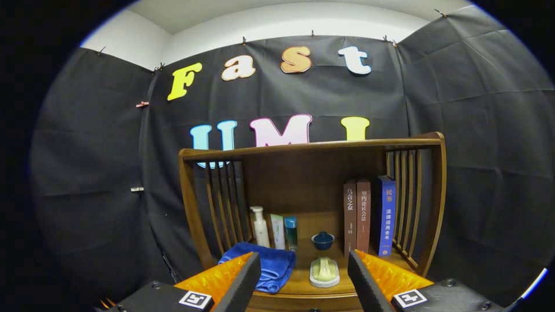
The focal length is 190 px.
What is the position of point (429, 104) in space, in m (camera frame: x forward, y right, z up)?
(0.771, 0.825, 0.373)

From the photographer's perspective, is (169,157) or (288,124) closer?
(288,124)

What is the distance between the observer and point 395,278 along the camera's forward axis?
0.07 metres

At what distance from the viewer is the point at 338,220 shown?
63.2 cm

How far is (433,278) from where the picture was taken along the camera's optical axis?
1.850 ft

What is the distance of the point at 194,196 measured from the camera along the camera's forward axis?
15.84 inches

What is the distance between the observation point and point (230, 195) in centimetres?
58.0

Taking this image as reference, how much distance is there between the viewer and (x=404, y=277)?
2.69 inches

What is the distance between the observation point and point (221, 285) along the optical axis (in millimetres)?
80

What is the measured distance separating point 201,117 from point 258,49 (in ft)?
2.08

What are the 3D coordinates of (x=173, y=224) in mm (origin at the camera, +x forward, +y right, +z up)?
(1101, -755, -508)

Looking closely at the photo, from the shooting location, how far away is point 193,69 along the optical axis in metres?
1.14

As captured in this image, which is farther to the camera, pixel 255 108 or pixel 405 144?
pixel 255 108

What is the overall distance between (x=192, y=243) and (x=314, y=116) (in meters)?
1.23

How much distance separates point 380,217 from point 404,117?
0.82 m

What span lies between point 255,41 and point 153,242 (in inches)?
69.60

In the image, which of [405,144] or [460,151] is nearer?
[405,144]

